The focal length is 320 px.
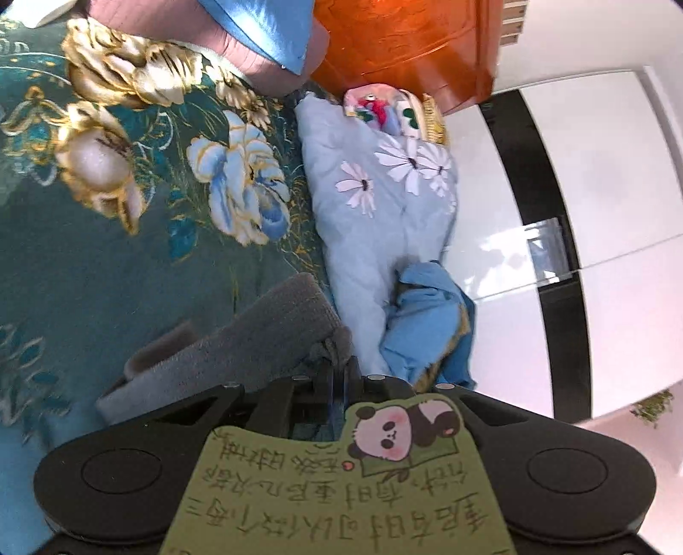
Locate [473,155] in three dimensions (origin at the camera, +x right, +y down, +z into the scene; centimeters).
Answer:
(69.9, -71.2, 156.1)

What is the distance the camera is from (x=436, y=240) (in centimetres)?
114.6

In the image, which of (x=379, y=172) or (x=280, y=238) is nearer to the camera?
(x=280, y=238)

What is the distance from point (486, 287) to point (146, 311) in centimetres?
173.4

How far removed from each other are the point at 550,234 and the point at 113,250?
1.858 meters

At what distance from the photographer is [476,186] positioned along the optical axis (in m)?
1.591

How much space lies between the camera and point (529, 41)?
0.931 metres

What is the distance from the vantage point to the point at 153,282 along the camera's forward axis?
23.3 cm

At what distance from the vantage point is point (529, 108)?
1398 millimetres

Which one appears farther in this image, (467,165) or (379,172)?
(467,165)

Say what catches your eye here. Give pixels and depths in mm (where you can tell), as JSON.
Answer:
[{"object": "garment", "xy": [239, 341]}, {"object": "bed", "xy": [86, 277], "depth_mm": 173}]

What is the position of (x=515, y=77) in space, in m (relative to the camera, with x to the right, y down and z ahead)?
(0.934, -1.146, 1.301)

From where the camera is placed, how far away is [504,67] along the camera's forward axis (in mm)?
1181

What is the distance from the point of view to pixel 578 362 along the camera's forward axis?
1.525 metres

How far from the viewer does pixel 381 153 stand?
725 mm

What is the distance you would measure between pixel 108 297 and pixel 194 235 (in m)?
0.121

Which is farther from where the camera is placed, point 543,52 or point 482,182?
point 482,182

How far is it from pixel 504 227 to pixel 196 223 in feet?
5.437
